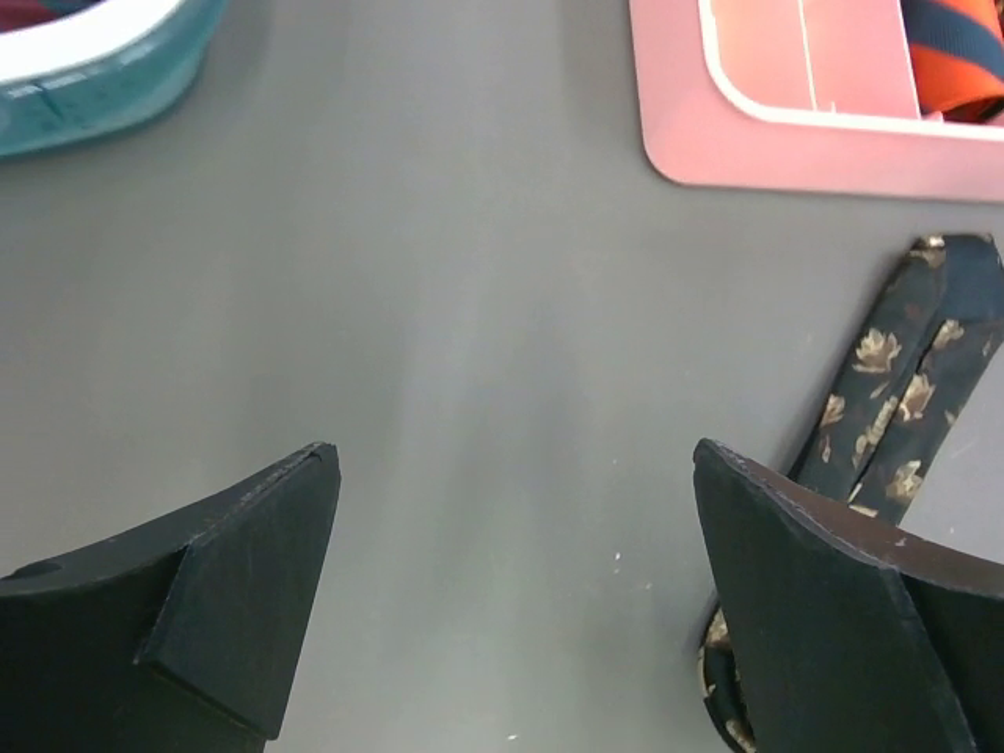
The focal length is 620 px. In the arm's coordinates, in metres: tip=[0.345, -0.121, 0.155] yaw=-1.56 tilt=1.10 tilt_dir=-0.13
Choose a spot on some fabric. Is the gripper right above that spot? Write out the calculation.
Fabric: at (929, 338)
Spot straight below the gripper: (440, 480)
Error right in the image ≈ 0.283 m
Error up in the image ≈ 0.083 m
Image right, in the arm's axes = (cos(yaw), sin(yaw)) = (cos(-1.56), sin(-1.56)) = (0.011, -1.000)
Image up, in the arm's axes = (-sin(yaw), cos(yaw)) = (1.000, 0.011)
Move = error right × image right + error up × image up = 0.283 × (0.011, -1.000) + 0.083 × (1.000, 0.011) = (0.086, -0.282) m
Target = tip + move = (0.345, -0.121) + (0.086, -0.282) = (0.431, -0.403) m
Distance to move = √(0.086² + (-0.282)²) = 0.295 m
Lined up (within 0.02 m)? 0.295 ≥ 0.02, so no
